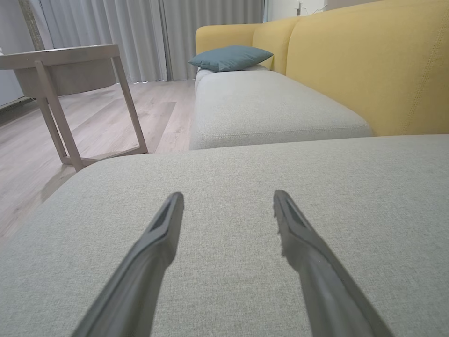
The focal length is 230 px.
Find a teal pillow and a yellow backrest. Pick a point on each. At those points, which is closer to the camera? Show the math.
Teal pillow: pixel (232, 57), depth ≈ 160.1 cm
Yellow backrest: pixel (413, 60), depth ≈ 57.7 cm
Compare the depths: 57.7 < 160.1
Closer to the camera: yellow backrest
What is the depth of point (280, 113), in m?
0.710
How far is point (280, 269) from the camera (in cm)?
22.5
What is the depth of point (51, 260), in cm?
25.3
